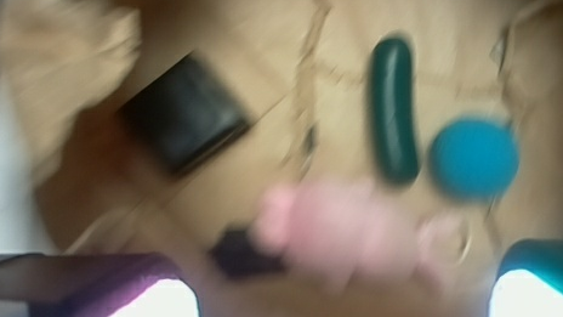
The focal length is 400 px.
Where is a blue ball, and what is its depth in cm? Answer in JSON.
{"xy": [475, 153], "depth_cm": 18.9}
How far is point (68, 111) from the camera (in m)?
0.106
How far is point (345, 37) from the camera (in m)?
0.216
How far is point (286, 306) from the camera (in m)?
0.208
